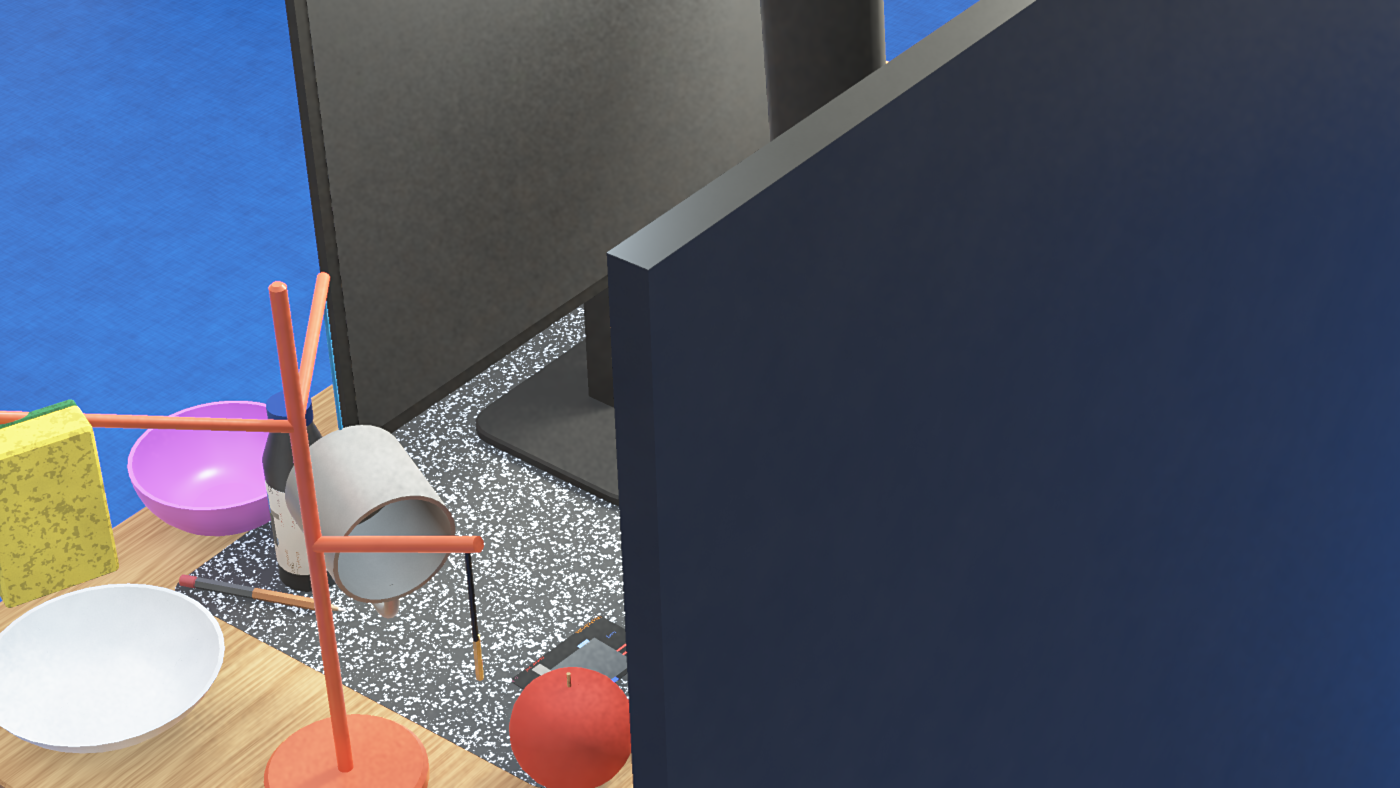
Prompt: Compute the depth of the mug located at (360, 488) in camera coordinates. Answer in feet. Number only.
Response: 4.9

Prompt: Camera-to-bowl located at (204, 473) range? Answer in feet. Number only.
Response: 5.9

Prompt: Can you tell how far the monitor located at (506, 190) is from the camera? Answer in feet. Number only.
Response: 5.3

Prompt: Find the difference in distance from the camera, the pencil located at (250, 592) versus point (1150, 572). Answer in feet. Number only.
Response: 0.7

Prompt: Point (519, 282) or point (708, 579), farther from camera?
Response: point (519, 282)

